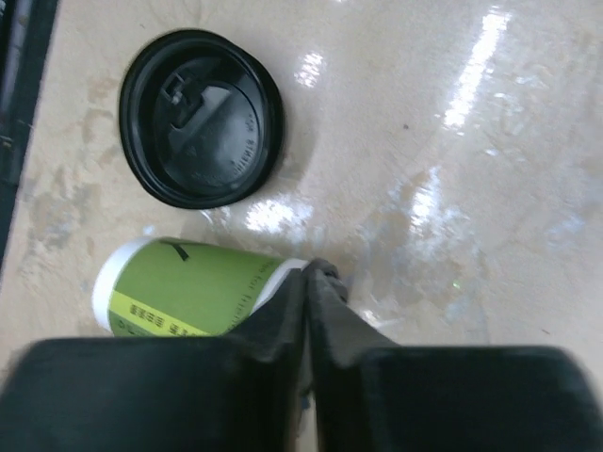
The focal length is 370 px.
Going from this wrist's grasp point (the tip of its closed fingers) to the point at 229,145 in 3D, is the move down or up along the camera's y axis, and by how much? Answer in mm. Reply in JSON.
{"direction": "up", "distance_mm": 65}

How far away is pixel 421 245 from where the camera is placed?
0.710 feet

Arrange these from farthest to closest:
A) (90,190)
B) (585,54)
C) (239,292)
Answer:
(90,190), (585,54), (239,292)

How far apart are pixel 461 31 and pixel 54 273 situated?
1.030 ft

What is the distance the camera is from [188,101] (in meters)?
0.203

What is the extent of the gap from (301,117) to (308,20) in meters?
0.056

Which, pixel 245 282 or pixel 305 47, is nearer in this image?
pixel 245 282

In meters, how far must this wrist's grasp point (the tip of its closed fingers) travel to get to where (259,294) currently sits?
0.027

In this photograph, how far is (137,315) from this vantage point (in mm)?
180

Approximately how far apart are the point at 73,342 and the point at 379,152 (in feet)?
0.657

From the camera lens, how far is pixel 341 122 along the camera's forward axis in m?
0.218

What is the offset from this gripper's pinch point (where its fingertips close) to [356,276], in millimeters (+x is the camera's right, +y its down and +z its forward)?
(30, 9, 77)

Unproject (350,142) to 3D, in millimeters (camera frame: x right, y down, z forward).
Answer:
(24, -52, 218)

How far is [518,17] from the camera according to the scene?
193 millimetres

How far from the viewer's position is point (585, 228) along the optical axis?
198 mm

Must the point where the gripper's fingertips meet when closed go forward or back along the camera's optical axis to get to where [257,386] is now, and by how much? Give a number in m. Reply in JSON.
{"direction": "back", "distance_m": 0.106}

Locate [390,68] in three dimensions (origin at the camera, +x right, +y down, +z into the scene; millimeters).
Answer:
(46, -93, 209)

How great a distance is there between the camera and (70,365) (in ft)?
0.106

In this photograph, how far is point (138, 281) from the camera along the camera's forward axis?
185 millimetres

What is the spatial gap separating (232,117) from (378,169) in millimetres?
87

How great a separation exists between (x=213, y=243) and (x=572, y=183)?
0.695 ft

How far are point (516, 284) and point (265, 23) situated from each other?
21.2cm

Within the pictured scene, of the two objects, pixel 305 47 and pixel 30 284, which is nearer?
pixel 305 47

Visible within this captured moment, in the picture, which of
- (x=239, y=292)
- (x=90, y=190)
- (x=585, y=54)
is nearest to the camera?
(x=239, y=292)

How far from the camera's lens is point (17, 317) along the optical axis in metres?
0.283

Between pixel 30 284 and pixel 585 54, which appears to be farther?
pixel 30 284

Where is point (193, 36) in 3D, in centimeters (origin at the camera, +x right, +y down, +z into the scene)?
(-6.0, -10.1, 18.9)
